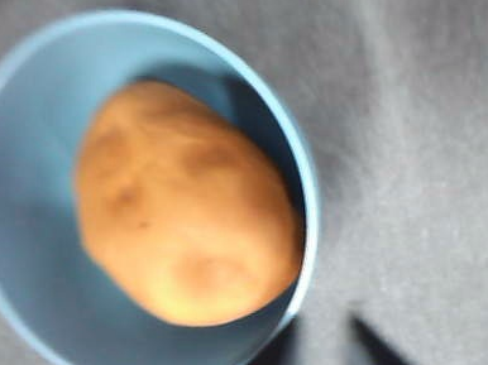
is the blue bowl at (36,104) more right than the gripper fingers
Write 1 for yes and 0 for no.
0
Find the gripper displacement, left-right and up-down in the camera view, that aligns it with the orange-brown potato. Use centimetres.
Left: 4 cm, then up: 1 cm
How far away along the pointing direction is the orange-brown potato from the gripper fingertips in centimetres?
3 cm
